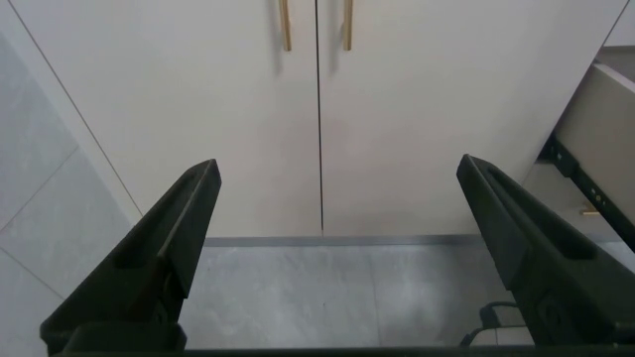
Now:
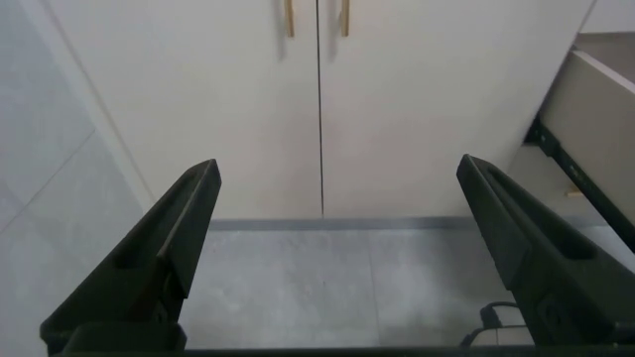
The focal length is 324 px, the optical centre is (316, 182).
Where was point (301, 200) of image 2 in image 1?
[299, 218]
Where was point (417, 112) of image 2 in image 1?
[424, 129]
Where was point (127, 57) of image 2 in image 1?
[110, 71]
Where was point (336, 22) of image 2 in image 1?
[338, 34]
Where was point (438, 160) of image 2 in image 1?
[445, 177]
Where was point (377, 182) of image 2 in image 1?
[380, 200]
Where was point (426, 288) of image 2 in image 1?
[431, 309]
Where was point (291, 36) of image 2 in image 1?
[288, 50]
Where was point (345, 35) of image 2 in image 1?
[348, 49]
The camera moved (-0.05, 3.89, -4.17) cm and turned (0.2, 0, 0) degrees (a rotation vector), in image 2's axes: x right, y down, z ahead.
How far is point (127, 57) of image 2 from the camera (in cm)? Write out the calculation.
Match in image 1: (110, 71)
Lens distortion: small
With the camera's turn undone = (110, 71) rotated by (-0.2, 0, 0) degrees = (110, 72)
Shift in x = 110 - 127 = -17 px
Pixels from centre = 110 - 316 = -206 px
Depth = (focal length * move right - pixels from centre * move ahead) / shift = (324 * (-0.05) - (-206) * (-4.17)) / (-17) = (-16.2 - 859.02) / (-17) = -875.22 / (-17) = 51.5 cm
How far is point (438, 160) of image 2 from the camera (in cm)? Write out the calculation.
Match in image 1: (445, 177)
Lens distortion: small
With the camera's turn undone = (445, 177) rotated by (-0.2, 0, 0) degrees = (445, 178)
Shift in y = 178 - 160 = 18 px
Pixels from centre = 178 - 182 = -4 px
Depth = (focal length * move down - pixels from centre * move ahead) / shift = (324 * 3.89 - (-4) * (-4.17)) / 18 = (1260.36 - 16.68) / 18 = 1243.68 / 18 = 69.1 cm
